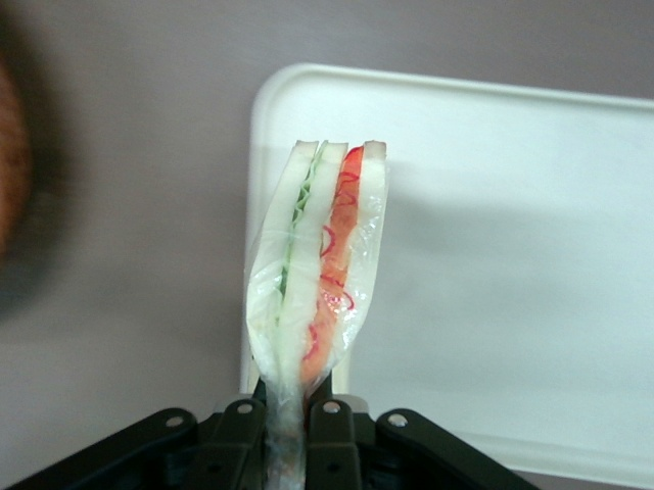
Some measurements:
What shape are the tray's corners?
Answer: Rounded
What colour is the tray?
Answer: White
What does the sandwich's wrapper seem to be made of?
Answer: It seems to be made of clear plastic.
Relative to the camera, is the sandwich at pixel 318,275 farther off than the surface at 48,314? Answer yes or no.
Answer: no
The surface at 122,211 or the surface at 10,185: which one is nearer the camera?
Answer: the surface at 10,185
